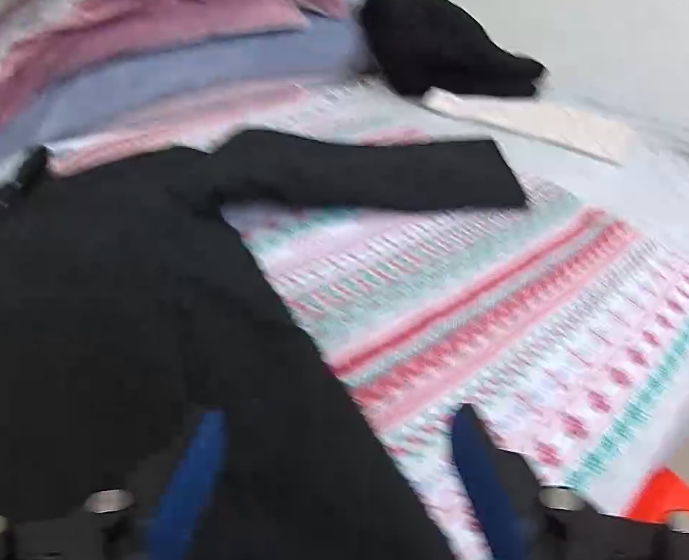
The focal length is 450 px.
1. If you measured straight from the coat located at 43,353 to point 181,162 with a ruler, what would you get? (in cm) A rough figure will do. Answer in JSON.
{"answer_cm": 28}
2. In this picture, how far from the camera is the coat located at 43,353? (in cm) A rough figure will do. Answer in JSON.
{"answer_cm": 26}
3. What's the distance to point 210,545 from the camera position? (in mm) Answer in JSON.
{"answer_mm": 167}
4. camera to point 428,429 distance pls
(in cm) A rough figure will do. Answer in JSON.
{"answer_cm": 25}
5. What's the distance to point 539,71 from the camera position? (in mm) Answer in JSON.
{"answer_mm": 834}
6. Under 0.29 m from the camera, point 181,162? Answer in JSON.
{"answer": false}
